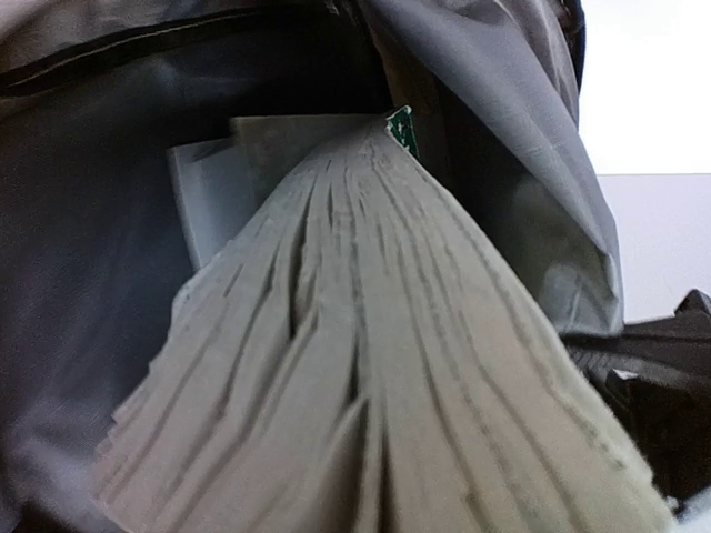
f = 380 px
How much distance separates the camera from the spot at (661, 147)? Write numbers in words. fifty-three centimetres
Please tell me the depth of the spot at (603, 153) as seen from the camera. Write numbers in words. sixty-two centimetres
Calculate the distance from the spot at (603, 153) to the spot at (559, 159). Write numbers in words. seventy centimetres
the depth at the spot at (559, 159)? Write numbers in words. ten centimetres
